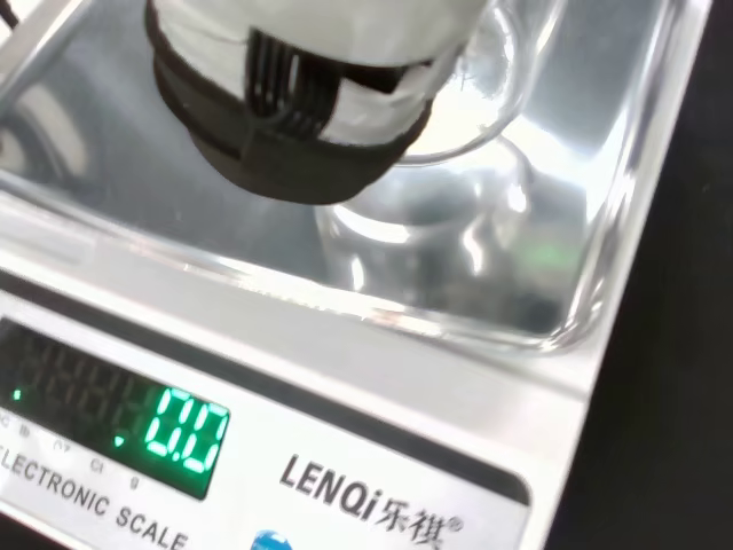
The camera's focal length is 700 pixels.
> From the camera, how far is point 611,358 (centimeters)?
21.9 centimeters from the camera.
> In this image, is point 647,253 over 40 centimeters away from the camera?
no
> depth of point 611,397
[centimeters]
I'd say 21.4 centimeters.
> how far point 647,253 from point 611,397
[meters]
Straight line: 0.053 meters.
